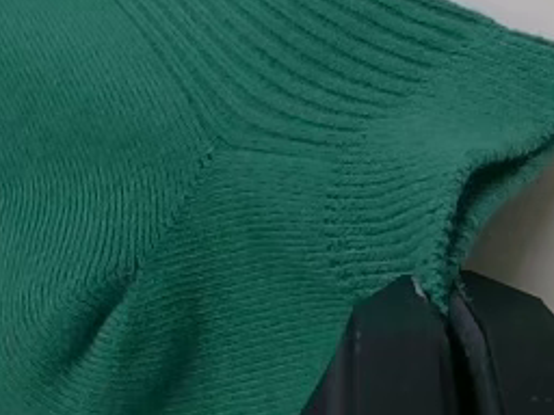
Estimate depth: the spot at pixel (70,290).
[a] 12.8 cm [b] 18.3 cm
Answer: a
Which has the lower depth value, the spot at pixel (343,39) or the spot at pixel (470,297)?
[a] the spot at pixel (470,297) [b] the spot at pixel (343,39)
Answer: a
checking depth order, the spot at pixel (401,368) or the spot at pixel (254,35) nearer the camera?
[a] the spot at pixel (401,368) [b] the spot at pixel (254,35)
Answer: a
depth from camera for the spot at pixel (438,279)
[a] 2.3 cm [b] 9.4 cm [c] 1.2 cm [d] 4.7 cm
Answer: b
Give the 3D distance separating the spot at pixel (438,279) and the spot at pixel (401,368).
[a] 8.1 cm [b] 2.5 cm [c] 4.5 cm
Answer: b
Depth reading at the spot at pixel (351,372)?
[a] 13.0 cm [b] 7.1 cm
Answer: b
